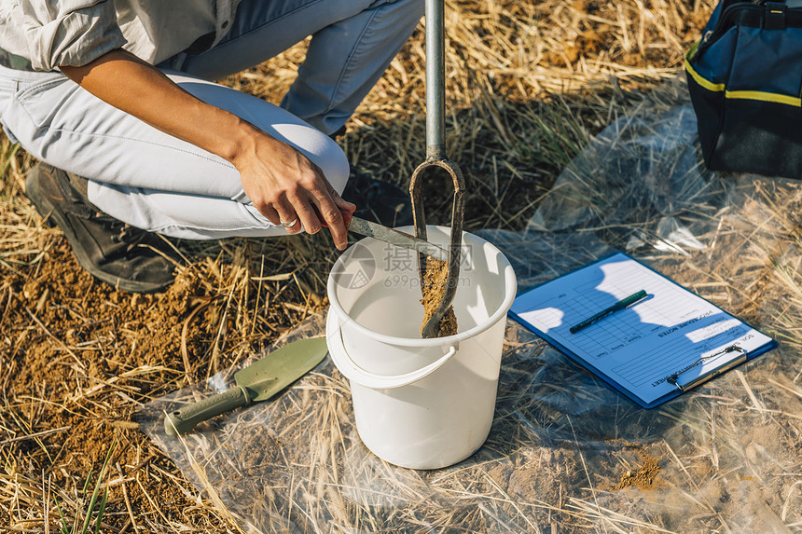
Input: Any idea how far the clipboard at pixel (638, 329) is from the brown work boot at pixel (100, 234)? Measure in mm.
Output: 780 mm
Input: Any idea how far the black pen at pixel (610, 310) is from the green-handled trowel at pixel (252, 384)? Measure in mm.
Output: 500 mm
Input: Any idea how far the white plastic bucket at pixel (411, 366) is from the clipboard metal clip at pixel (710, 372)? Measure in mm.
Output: 426 mm
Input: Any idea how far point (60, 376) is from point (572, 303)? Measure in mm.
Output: 721 mm
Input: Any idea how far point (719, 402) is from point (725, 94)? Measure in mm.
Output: 460 mm
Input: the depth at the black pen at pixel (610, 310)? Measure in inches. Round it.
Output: 57 in
